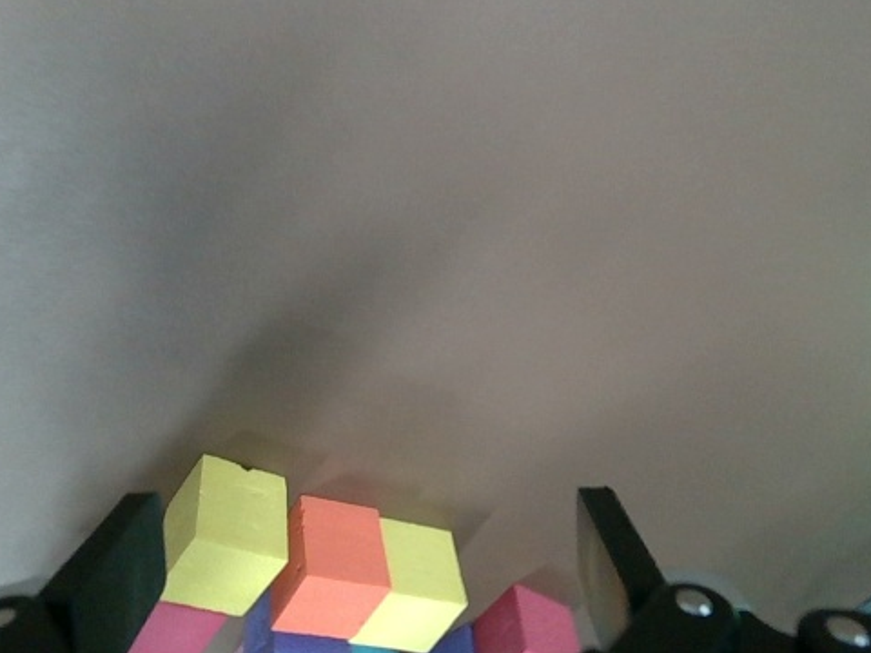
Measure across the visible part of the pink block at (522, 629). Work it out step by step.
Physical size ≈ 8.2 cm
Opposite edges: (474, 629), (574, 629)
Size in the image = 574 - 474 = 100 px
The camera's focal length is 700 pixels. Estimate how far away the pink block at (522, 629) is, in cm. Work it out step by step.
Distance = focal length * physical size / size in the image = 700 * 8.2 / 100 = 57.4 cm
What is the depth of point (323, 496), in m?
0.48
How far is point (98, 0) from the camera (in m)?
0.29
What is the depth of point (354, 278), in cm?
38.9
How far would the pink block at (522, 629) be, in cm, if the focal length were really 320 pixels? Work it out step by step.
Distance = focal length * physical size / size in the image = 320 * 8.2 / 100 = 26.2 cm
